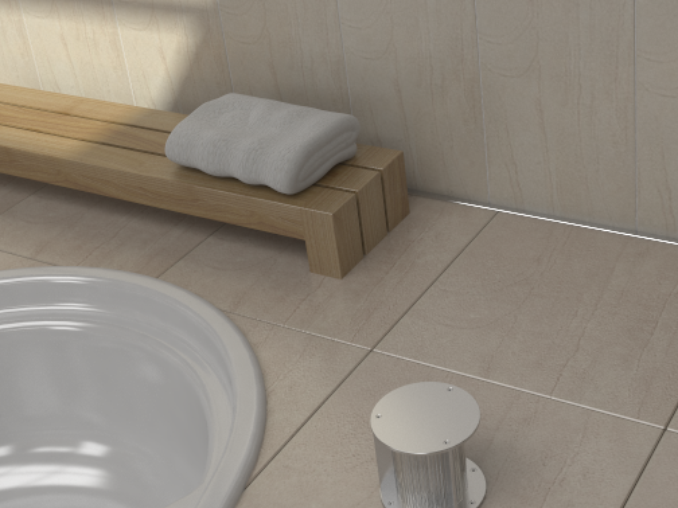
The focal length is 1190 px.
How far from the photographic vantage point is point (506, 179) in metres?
2.31

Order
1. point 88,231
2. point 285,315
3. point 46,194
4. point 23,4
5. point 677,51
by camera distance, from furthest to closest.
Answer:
point 23,4, point 46,194, point 88,231, point 285,315, point 677,51

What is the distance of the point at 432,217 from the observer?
92.5 inches

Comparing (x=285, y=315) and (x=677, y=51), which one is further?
(x=285, y=315)

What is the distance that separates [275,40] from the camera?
245cm

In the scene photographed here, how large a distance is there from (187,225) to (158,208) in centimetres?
11

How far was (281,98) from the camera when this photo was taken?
8.27 ft

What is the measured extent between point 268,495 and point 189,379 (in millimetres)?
416

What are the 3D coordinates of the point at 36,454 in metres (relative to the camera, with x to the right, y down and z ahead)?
(-0.60, 0.40, 2.42)

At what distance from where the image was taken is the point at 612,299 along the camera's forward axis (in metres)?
2.04

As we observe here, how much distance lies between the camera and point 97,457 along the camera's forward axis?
240cm

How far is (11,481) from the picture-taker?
2408 mm

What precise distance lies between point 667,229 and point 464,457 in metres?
0.75

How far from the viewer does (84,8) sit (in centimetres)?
271

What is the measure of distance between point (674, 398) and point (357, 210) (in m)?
0.68

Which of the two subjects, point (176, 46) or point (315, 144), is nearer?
point (315, 144)

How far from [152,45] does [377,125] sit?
583 millimetres

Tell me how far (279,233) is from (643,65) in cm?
72

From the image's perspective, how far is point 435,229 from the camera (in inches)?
90.9

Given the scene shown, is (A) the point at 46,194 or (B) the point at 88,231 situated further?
(A) the point at 46,194

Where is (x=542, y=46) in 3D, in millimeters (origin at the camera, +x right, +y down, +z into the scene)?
(366, -373, 2116)

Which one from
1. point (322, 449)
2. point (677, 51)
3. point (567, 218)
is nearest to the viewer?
point (322, 449)

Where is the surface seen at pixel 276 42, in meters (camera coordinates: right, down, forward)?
(-0.13, -0.44, 2.45)
